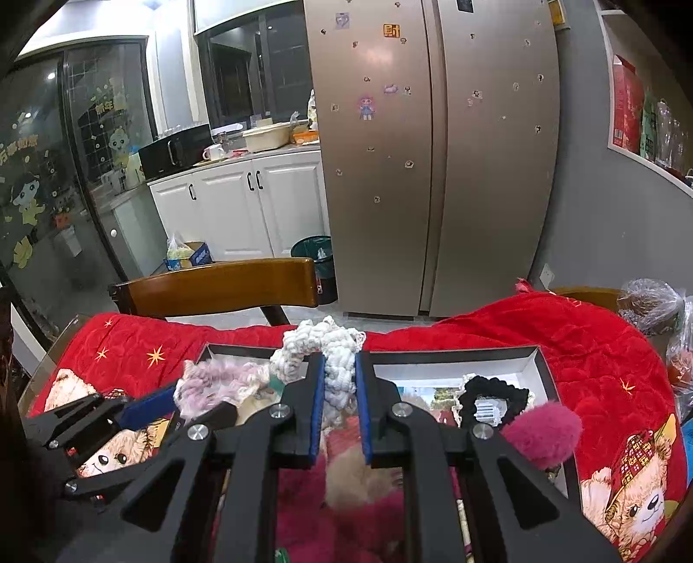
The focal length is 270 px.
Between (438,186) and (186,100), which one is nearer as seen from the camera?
(438,186)

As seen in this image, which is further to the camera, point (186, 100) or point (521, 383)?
point (186, 100)

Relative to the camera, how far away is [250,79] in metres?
1.354

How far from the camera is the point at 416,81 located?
63.2cm

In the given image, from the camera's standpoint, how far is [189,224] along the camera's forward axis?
1604mm

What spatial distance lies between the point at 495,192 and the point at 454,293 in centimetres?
49.3

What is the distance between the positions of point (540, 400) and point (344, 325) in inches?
46.36

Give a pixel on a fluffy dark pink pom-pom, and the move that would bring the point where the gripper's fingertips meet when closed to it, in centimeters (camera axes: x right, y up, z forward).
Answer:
(543, 437), offset (10.6, -4.2, -3.7)

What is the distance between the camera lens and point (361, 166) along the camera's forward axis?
2.833 ft

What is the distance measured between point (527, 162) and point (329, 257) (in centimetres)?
100.6

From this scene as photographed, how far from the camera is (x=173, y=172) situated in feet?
4.471

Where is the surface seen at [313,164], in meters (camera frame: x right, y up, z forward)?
(-0.136, 0.645, 1.274)

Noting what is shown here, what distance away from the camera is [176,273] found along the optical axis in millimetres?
426

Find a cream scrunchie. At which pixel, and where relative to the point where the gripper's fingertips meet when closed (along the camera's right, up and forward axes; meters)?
[333, 346], offset (-0.004, 0.008, -0.001)

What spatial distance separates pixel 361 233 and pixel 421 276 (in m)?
0.327

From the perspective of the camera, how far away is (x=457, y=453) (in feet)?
0.207

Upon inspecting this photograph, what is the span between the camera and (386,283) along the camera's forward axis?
1.171 meters

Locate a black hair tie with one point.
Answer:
[493,392]

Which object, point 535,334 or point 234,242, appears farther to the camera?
point 234,242

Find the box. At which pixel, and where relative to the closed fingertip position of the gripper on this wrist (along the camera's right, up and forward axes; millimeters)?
[543,368], offset (178, -33, 46)

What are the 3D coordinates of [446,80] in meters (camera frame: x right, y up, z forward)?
(0.345, 0.672, 0.610)
